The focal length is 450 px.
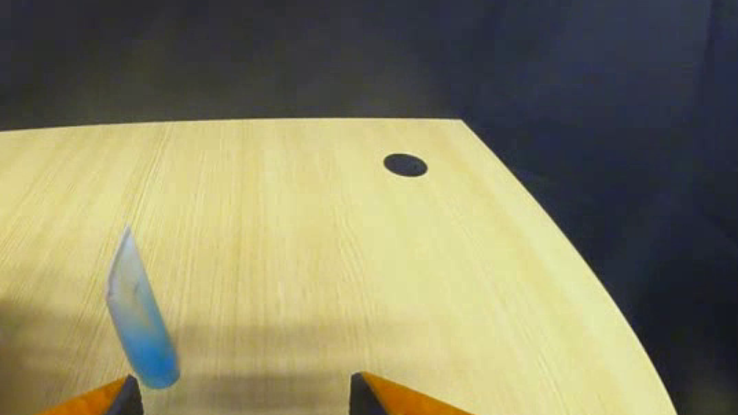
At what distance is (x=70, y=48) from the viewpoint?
0.44 m

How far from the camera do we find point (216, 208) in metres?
0.43

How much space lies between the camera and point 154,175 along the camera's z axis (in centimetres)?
47.0

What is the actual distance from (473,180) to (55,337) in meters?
0.48

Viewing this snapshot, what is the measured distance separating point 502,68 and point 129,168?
1.779 feet

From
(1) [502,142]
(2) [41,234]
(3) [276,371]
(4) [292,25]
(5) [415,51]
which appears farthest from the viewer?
(1) [502,142]

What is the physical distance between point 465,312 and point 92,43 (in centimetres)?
54.9

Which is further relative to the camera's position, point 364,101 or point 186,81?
point 364,101

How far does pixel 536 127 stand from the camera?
0.70m

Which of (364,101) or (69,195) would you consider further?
(364,101)

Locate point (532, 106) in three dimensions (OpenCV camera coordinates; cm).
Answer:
(27.3, -17.5, 66.9)

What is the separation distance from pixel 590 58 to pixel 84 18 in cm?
73.0

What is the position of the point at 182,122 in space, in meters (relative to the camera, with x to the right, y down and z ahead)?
(-0.260, -0.138, 0.577)

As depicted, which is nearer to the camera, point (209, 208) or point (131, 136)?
point (209, 208)

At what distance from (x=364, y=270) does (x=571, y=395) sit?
0.22 m

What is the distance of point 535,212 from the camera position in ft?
1.63

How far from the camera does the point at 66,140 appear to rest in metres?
0.51

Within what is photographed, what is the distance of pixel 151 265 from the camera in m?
0.35

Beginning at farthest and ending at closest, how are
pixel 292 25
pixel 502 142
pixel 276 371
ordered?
1. pixel 502 142
2. pixel 292 25
3. pixel 276 371

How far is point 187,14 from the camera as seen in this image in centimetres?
45.8

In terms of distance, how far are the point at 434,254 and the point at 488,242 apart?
6.5cm

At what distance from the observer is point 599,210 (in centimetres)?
69.7

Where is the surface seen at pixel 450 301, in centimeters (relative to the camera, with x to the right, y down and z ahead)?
(7.3, 9.0, 37.1)
